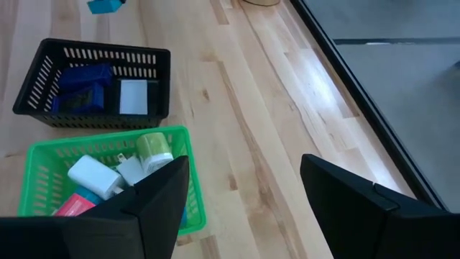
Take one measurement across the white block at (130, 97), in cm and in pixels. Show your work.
Actual span ≈ 3.4 cm
Edge pixels: (120, 97), (146, 97)
Span in pixels = 146 − 120 = 26 px
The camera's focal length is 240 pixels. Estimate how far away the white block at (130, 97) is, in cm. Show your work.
Depth = focal length × actual span ÷ span in pixels = 240 × 3.4 ÷ 26 = 31.4 cm
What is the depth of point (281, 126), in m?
0.37
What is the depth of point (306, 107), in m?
0.40
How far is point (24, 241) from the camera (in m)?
0.04
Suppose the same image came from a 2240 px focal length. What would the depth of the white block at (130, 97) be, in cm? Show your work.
Depth = focal length × actual span ÷ span in pixels = 2240 × 3.4 ÷ 26 = 292.9 cm
